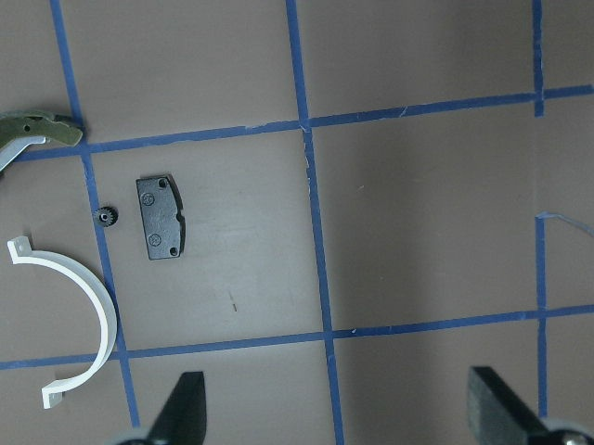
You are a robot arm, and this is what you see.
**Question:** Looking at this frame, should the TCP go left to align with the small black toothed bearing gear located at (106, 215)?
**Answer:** Yes

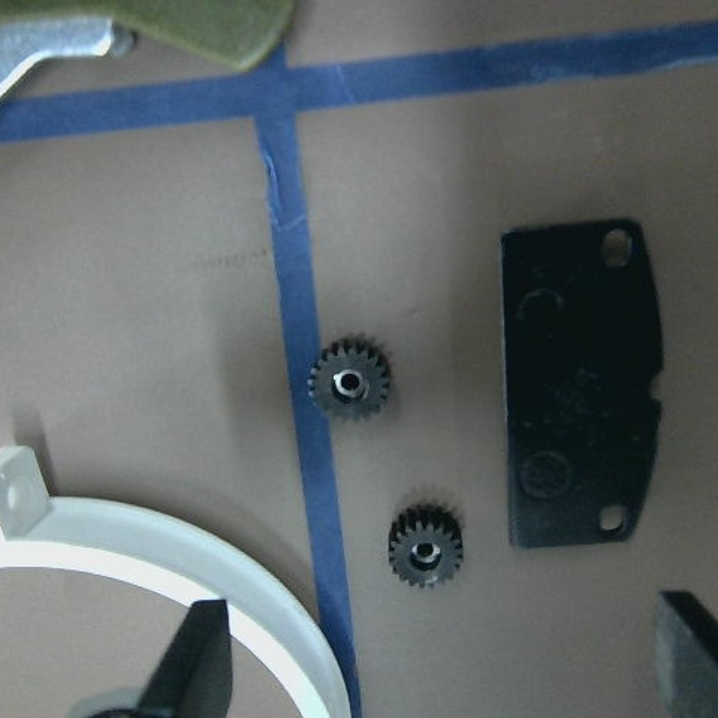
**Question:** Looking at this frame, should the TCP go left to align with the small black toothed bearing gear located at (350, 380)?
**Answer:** Yes

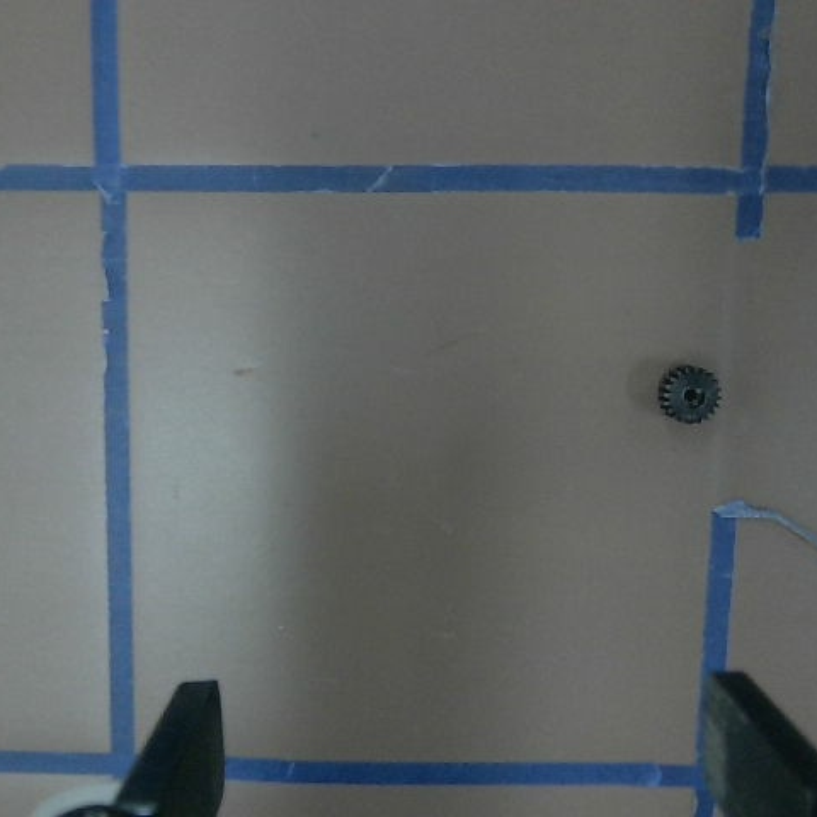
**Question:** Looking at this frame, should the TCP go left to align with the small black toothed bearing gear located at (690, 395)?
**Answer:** No

